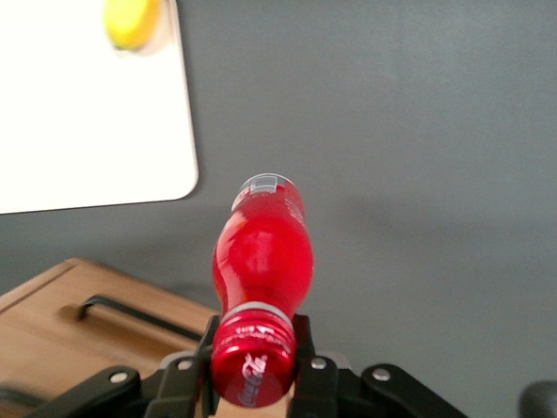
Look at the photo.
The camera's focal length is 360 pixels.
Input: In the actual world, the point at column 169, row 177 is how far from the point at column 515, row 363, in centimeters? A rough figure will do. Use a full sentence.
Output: The direct distance between the point at column 169, row 177 and the point at column 515, row 363 works out to 58 cm.
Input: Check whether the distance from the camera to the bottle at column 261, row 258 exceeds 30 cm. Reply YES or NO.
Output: NO
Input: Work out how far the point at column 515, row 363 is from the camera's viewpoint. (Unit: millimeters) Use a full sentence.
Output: Measured from the camera, the point at column 515, row 363 is 546 mm away.
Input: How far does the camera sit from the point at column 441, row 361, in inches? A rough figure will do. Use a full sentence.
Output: The point at column 441, row 361 appears at a camera distance of 21 in.
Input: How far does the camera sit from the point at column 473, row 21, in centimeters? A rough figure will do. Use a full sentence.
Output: The z-distance from the camera to the point at column 473, row 21 is 45 cm.
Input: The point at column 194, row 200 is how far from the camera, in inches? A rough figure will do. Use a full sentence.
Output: In this image, the depth of the point at column 194, row 200 is roughly 19 in.
